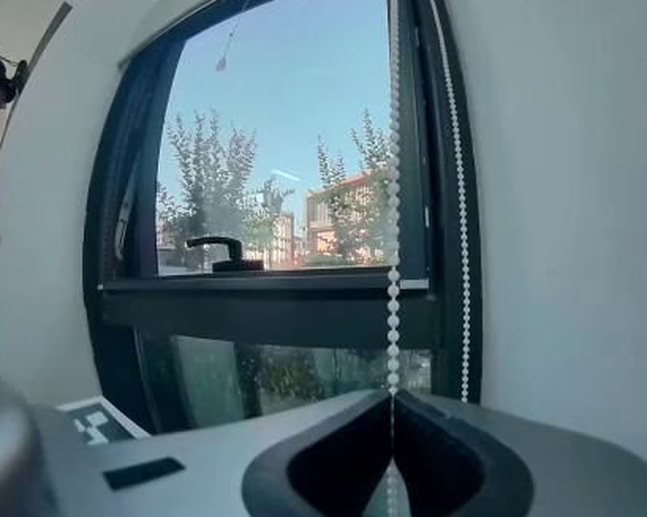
Q1. Which has the larger depth value, the spot at (x=426, y=340) or the spot at (x=277, y=150)? Return JSON.
A1. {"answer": "spot at (x=277, y=150)"}

Q2. Give me the depth of the spot at (x=290, y=340). I need it in cm. Return JSON.
A2. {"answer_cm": 30.8}

Q3. How far back from the lens is the spot at (x=331, y=329)? I need it in cm. Return JSON.
A3. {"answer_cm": 28.7}

Q4. Is the spot at (x=285, y=101) out past 64 centimeters from the camera? Return JSON.
A4. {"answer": false}

Q5. What is the depth value of the spot at (x=377, y=418)? I need it in cm. Return JSON.
A5. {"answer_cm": 8.2}

